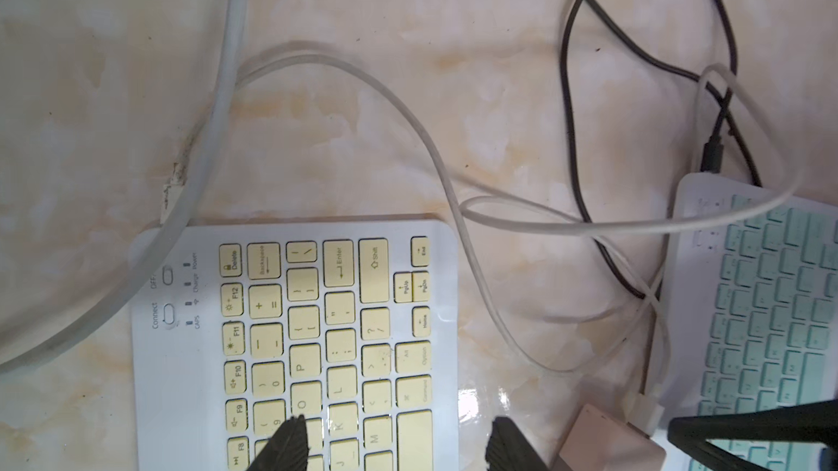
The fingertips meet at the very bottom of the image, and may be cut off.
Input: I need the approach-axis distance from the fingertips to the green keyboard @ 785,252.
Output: That'd be 13.7cm.
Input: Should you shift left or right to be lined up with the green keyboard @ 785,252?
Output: Should be right.
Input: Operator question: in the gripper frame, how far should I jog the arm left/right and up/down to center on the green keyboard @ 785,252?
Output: It's 24.7cm right and 2.4cm down.
